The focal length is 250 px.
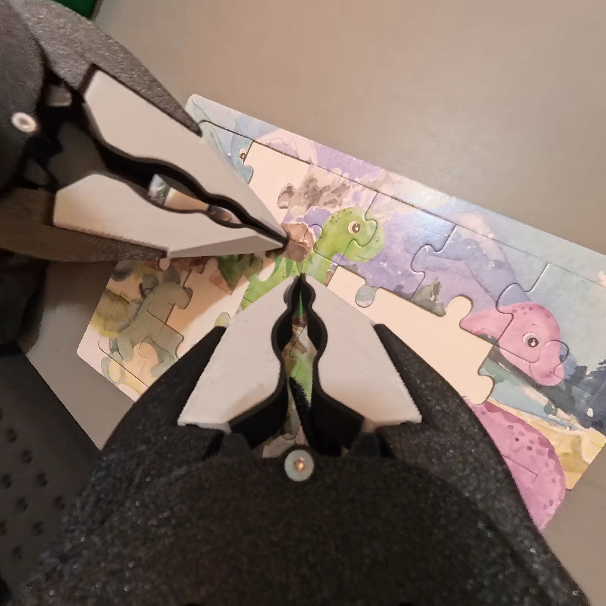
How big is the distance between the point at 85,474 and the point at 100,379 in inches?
2.56

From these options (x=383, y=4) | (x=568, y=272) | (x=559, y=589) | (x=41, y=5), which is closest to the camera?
(x=559, y=589)

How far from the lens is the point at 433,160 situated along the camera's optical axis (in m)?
0.140

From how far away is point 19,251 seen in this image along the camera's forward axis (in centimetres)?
9.7

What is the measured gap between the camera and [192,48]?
0.594 feet

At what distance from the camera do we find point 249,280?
6.56 inches

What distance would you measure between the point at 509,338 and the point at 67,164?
220mm

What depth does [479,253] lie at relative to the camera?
13.4 centimetres

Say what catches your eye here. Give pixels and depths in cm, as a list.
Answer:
- dinosaur jigsaw puzzle (426, 236): 14.0 cm
- brown rock (298, 242): 15.9 cm

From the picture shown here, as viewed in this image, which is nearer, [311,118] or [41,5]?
[41,5]

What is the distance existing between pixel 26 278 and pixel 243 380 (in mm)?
250

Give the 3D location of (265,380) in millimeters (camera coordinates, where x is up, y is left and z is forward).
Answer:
(-23, 11, 74)

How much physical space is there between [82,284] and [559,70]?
32.8 cm

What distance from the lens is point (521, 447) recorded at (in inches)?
4.98

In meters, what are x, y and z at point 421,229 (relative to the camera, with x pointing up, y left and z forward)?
(0.041, -0.066, 0.141)

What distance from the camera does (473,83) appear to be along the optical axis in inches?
5.33

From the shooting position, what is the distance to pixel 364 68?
0.150 m
